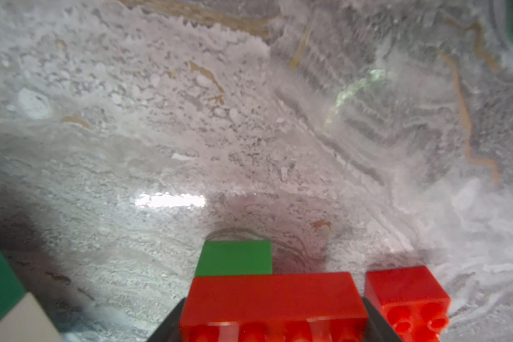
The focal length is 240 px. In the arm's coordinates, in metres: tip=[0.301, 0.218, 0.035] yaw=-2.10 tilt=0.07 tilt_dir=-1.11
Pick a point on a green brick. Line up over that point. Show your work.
Green brick: pixel (233, 262)
Where the gripper would land: (273, 311)
Offset right in the picture ≈ -0.016 m
Offset up in the picture ≈ 0.012 m
Picture right, in the arm's axes = (cos(yaw), sin(yaw)) = (cos(-2.10), sin(-2.10)) = (-0.505, -0.863)
Picture up, in the arm's axes = (-sin(yaw), cos(yaw)) = (0.863, -0.505)
Move = offset right * picture right + offset up * picture up = -0.016 * (-0.505, -0.863) + 0.012 * (0.863, -0.505) = (0.018, 0.008) m
New position = tip + move = (0.301, 0.218) + (0.018, 0.008) = (0.319, 0.226) m
Length of the move = sqrt(0.018^2 + 0.008^2) = 0.01970 m
Already lined up (within 0.02 m)? 0.01970 < 0.02, so yes
